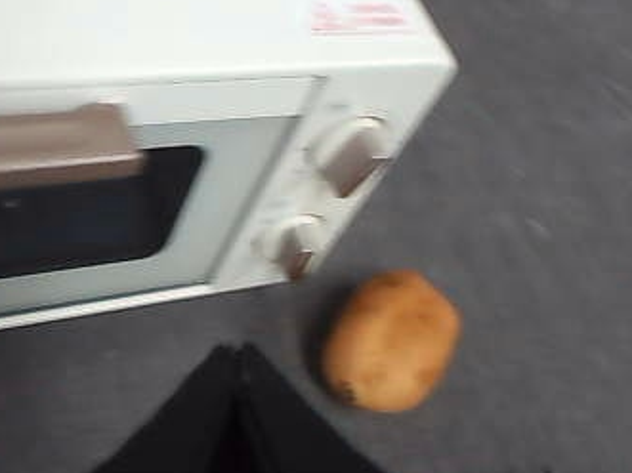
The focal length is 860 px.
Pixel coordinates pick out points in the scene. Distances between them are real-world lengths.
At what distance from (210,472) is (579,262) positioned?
0.575 metres

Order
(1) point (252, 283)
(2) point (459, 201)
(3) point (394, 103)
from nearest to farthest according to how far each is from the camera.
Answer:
(3) point (394, 103), (1) point (252, 283), (2) point (459, 201)

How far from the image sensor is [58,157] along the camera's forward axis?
0.918ft

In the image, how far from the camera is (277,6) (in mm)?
350

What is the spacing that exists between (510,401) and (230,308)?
0.594 feet

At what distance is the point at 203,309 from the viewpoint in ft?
1.650

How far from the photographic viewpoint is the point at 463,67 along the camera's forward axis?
0.726 metres

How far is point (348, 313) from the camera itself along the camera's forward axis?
489 millimetres

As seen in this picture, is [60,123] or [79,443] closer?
[60,123]

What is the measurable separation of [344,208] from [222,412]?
34.0 cm

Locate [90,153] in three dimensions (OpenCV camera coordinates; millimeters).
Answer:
(-76, -28, 286)

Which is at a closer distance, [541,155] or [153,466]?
[153,466]

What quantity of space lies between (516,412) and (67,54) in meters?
0.365

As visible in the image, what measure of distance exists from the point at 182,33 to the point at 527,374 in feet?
1.127

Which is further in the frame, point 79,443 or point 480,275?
point 480,275

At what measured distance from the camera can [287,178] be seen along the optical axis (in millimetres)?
399

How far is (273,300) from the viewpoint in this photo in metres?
0.525

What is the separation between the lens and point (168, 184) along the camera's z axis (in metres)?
0.378

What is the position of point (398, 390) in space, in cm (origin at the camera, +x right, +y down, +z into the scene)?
(4.3, 8.1, 46.9)

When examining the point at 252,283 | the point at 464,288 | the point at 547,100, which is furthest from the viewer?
the point at 547,100

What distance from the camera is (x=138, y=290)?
0.452 metres

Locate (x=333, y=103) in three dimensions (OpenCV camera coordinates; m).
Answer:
(0.007, -0.055, 0.358)

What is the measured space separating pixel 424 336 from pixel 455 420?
7.5 centimetres
